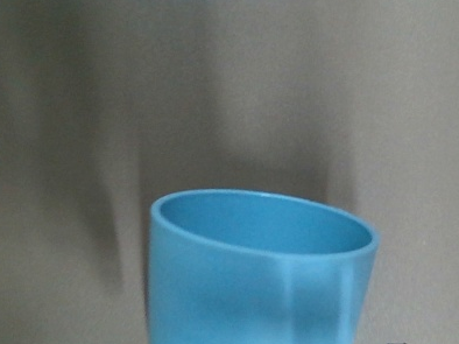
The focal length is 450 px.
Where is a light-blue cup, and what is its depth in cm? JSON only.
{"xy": [260, 275], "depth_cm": 12.5}
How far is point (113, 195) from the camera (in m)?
0.190
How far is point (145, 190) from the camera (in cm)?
19.1
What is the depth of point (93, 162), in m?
0.188
